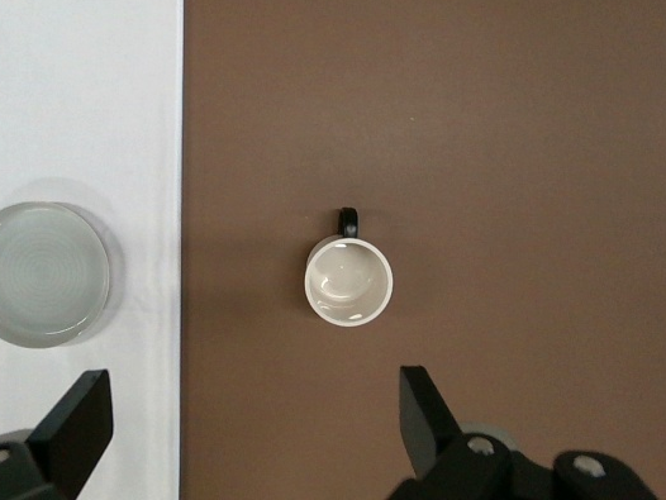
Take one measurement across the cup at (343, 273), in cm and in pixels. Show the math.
Physical span ≈ 10.6 cm
Endpoints: (322, 240), (372, 320)
Span in pixels = √((372 − 322)² + (320 − 240)²) = 94 px
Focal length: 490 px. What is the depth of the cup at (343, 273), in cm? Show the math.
Distance from the camera = focal length × physical span / span in pixels = 490 × 10.6 / 94 = 55.3 cm
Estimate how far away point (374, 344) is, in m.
0.615
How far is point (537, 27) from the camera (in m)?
0.590
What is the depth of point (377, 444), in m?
0.621
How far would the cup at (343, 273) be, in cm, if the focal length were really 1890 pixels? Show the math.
Distance from the camera = focal length × physical span / span in pixels = 1890 × 10.6 / 94 = 213.1 cm
